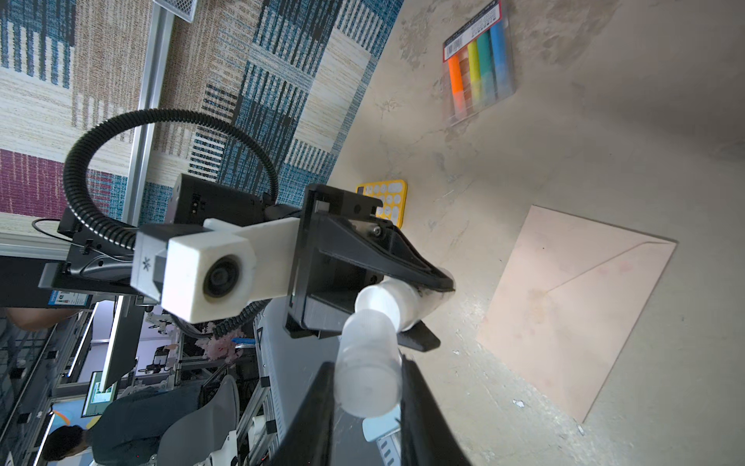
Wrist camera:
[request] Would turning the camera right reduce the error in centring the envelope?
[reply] Yes
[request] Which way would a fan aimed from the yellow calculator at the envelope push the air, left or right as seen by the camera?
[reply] Right
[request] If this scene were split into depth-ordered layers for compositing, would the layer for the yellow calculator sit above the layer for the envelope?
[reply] No
